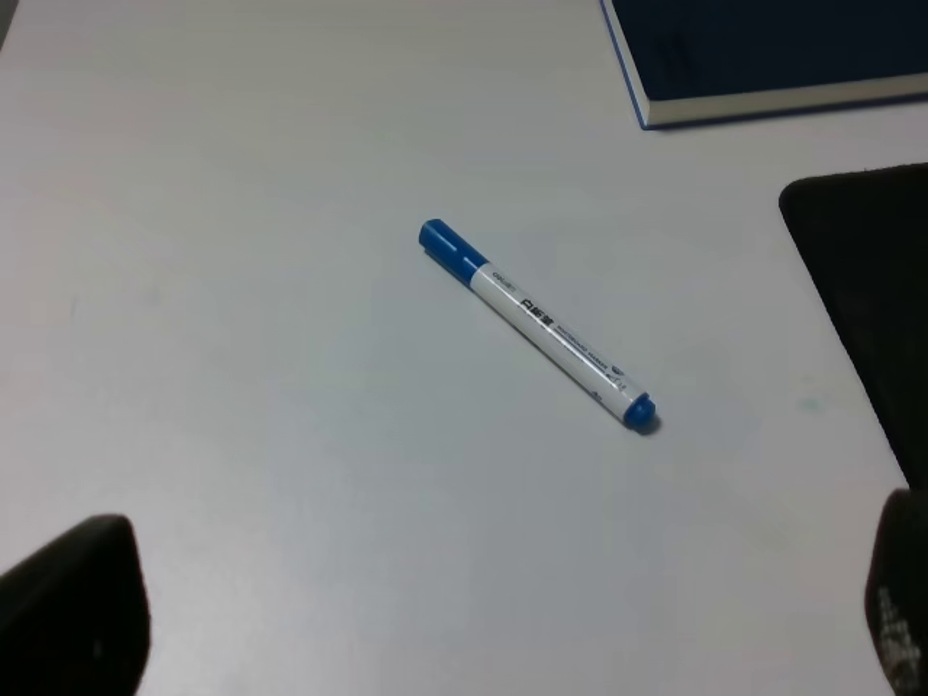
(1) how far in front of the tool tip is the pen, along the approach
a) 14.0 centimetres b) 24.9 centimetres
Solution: b)
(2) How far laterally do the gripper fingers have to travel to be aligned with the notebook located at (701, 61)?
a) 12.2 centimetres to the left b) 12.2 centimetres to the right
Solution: b)
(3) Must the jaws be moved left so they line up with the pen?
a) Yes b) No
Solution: b)
